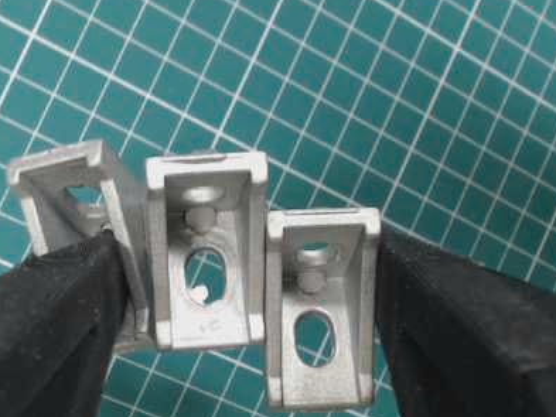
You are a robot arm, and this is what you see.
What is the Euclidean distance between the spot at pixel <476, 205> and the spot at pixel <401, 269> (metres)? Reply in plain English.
The distance separating the spot at pixel <476, 205> and the spot at pixel <401, 269> is roughly 0.13 meters.

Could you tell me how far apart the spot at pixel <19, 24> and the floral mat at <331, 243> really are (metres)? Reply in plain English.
The camera can't see the floral mat from here.

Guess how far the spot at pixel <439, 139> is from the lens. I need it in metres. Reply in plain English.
From where the picture was taken, the spot at pixel <439, 139> is about 0.25 meters away.

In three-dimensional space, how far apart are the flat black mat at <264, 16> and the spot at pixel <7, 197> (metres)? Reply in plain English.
There isn't a flat black mat in this view.

